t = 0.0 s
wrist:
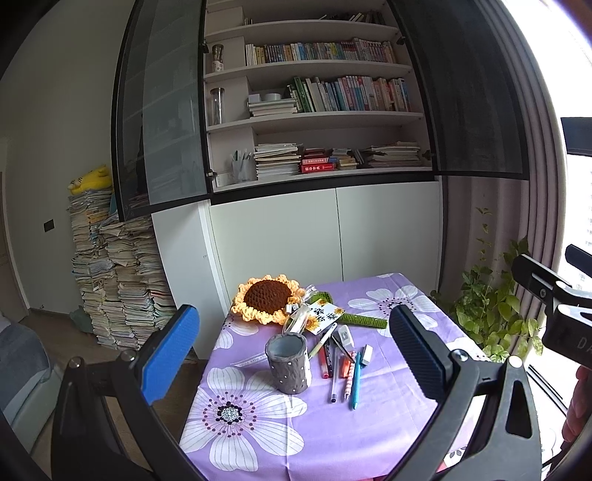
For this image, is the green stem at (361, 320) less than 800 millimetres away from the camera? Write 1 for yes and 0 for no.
1
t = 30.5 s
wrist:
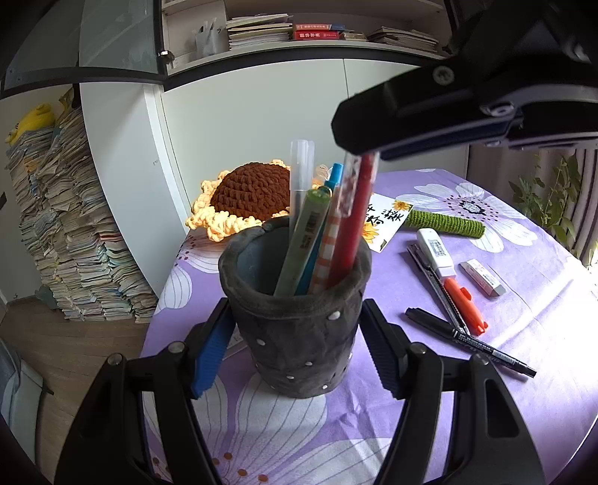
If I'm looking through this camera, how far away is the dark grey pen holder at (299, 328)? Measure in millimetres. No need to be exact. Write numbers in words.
Eighty-one millimetres.
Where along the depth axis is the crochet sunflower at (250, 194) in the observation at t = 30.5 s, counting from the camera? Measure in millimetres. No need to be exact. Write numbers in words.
Two hundred seventy-nine millimetres.
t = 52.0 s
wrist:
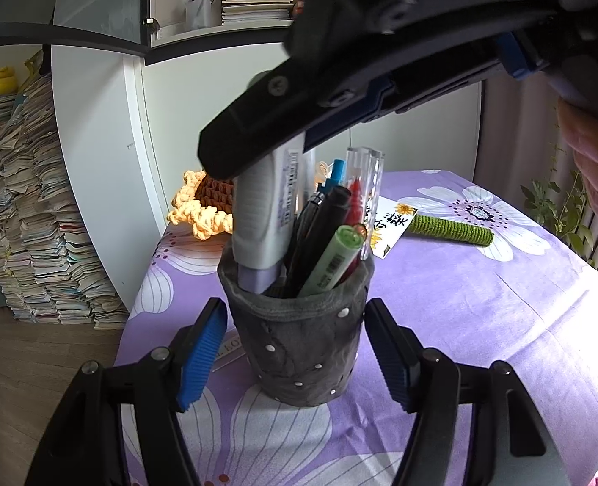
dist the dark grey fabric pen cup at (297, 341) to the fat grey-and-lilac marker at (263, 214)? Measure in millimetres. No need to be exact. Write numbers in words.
Fifty-one millimetres.
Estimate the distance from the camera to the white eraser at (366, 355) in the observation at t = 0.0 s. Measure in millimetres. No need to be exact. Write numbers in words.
Four hundred two millimetres.
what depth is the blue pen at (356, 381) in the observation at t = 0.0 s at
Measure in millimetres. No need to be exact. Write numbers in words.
Three hundred forty-six millimetres.
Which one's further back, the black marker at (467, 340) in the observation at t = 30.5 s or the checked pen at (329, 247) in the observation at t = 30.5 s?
The black marker.
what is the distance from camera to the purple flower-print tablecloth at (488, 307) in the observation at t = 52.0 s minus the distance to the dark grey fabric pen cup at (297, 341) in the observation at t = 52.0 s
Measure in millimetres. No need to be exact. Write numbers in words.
Ninety-two millimetres.
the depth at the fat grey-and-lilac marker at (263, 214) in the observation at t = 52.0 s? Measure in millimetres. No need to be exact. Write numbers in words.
Eighty-five millimetres.
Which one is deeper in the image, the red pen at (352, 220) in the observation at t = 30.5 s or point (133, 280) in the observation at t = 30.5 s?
Point (133, 280) in the observation at t = 30.5 s.
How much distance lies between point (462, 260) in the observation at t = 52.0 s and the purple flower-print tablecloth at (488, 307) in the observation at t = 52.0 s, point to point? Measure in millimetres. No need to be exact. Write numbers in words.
Seventy-three millimetres.
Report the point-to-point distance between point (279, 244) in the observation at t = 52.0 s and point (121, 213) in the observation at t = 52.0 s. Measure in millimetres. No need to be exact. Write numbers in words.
Six hundred forty-six millimetres.
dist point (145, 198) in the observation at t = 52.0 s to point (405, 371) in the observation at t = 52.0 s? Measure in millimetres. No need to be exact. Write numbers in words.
Six hundred fifty millimetres.
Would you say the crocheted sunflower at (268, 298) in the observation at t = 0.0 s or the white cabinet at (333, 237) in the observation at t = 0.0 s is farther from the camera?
The white cabinet.
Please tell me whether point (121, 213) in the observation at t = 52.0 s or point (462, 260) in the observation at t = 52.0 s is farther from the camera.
Point (121, 213) in the observation at t = 52.0 s.
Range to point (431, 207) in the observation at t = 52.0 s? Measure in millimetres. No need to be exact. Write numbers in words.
Three hundred sixty-three millimetres.
